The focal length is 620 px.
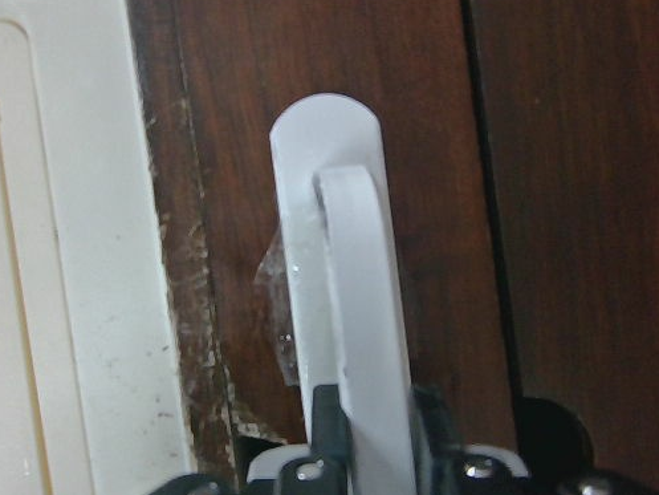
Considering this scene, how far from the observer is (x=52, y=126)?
170 millimetres

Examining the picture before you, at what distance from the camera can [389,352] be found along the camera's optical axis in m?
0.14

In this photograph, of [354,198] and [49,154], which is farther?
[49,154]

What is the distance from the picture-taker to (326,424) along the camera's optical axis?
0.13 m

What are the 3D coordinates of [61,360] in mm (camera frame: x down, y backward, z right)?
(31, -170, -73)

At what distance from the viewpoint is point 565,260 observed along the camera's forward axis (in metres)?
0.18

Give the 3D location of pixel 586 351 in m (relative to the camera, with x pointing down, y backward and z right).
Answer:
(0.029, -0.176, 0.073)

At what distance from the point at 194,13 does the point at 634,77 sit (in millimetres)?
125

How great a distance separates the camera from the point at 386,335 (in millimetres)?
141

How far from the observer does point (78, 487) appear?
0.17m

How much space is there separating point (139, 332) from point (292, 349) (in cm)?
4.3

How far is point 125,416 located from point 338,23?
0.12 meters

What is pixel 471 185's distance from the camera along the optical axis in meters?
0.17

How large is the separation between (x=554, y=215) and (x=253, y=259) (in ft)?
0.28

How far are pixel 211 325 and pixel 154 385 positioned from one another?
0.081ft

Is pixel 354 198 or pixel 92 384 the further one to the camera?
pixel 92 384

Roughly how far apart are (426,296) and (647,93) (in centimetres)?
8.7

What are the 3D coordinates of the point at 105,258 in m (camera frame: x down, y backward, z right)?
(0.003, -0.171, -0.061)

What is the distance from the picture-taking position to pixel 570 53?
17.6 centimetres

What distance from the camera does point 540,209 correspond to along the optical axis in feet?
0.57

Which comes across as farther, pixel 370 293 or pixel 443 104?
pixel 443 104
